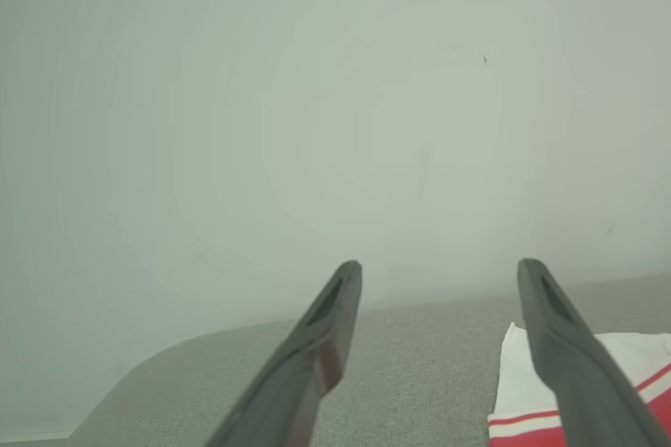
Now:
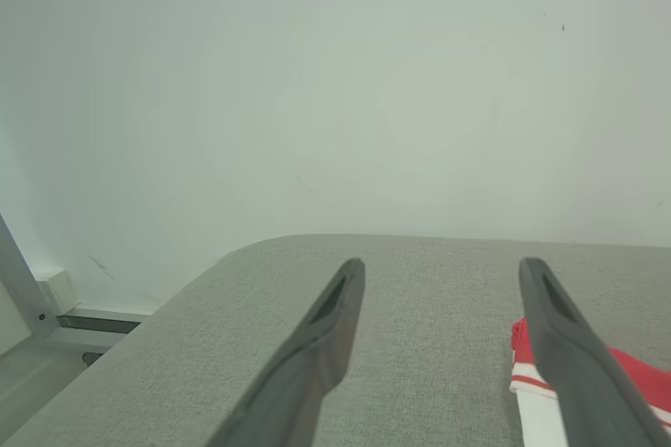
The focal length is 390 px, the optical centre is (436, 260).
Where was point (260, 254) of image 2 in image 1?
[162, 378]
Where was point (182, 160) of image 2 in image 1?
[57, 256]
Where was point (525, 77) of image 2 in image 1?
[452, 117]
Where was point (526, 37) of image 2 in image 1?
[448, 73]
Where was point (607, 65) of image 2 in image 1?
[537, 96]
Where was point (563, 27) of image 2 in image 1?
[486, 60]
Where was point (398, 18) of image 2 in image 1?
[299, 66]
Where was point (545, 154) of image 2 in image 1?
[487, 195]
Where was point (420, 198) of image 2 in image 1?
[356, 260]
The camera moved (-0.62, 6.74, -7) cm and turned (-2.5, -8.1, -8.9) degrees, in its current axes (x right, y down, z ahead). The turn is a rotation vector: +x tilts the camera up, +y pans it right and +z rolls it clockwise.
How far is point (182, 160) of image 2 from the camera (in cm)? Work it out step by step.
Match in image 1: (57, 256)
Lens distortion: too large to triangulate
Depth by eye: about 67.4 cm
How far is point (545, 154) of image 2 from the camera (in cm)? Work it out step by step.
Match in image 1: (487, 195)
Lens distortion: small
With the camera's turn undone = (487, 195) rotated by (2.5, 8.1, 8.9) degrees = (556, 189)
Disparity in y = 189 - 154 = 35 px
Pixels from centre = 189 - 260 = -71 px
Depth = (focal length * move down - pixels from centre * move ahead) / disparity = (390 * 6.74 - (-71) * (-7)) / 35 = (2628.6 - 497) / 35 = 2131.6 / 35 = 60.9 cm
